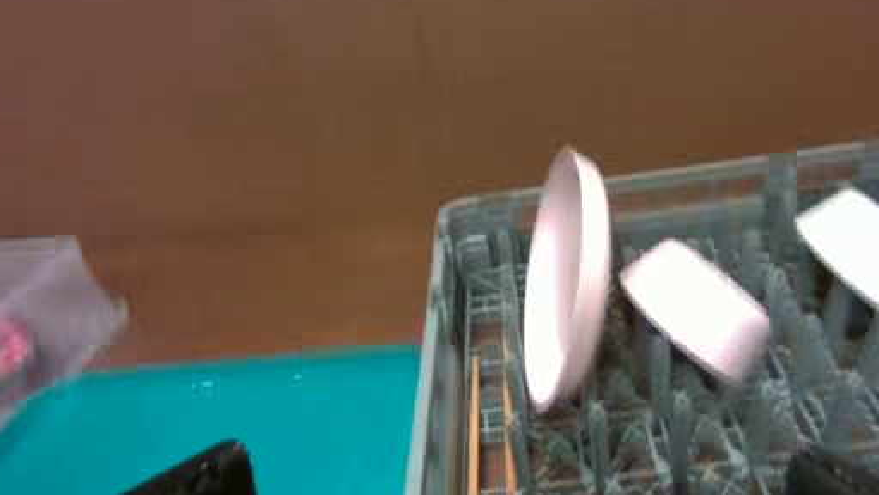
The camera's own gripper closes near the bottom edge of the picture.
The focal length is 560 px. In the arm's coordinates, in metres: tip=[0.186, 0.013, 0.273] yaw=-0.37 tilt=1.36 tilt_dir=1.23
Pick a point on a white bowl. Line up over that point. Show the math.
White bowl: at (553, 327)
Spot straight below the gripper: below the picture
Gap right in the picture ≈ -0.002 m
Gap up in the picture ≈ 0.270 m
Picture right, in the arm's axes = (cos(yaw), sin(yaw)) = (cos(-0.37), sin(-0.37)) = (0.932, -0.362)
Picture up, in the arm's axes = (-sin(yaw), cos(yaw)) = (0.362, 0.932)
Move = gap right · picture right + gap up · picture up = -0.002 · (0.932, -0.362) + 0.270 · (0.362, 0.932) = (0.096, 0.252) m
New position = tip + move = (0.186, 0.013) + (0.096, 0.252) = (0.282, 0.265) m
Distance to move = √(0.096² + 0.252²) = 0.270 m
Lined up to begin with (within 0.02 m)? 0.270 ≥ 0.02, so no
